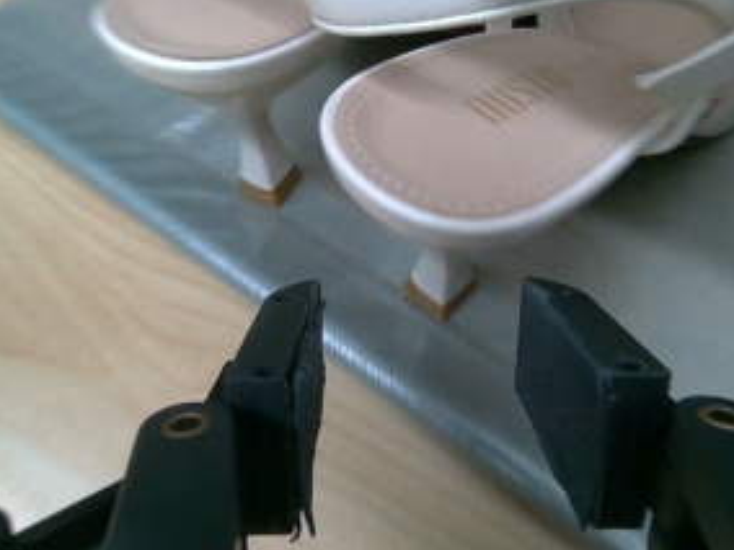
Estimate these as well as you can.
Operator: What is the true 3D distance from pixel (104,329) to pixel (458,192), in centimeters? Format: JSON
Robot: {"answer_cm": 12.3}
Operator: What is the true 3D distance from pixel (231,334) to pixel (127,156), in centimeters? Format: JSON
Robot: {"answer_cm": 8.0}
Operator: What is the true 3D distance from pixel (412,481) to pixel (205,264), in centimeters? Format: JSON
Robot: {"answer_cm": 9.1}
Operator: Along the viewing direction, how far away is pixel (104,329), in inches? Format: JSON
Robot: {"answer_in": 6.8}
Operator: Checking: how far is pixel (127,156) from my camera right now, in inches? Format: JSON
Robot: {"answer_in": 7.8}
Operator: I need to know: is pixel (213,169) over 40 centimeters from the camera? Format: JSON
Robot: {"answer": false}
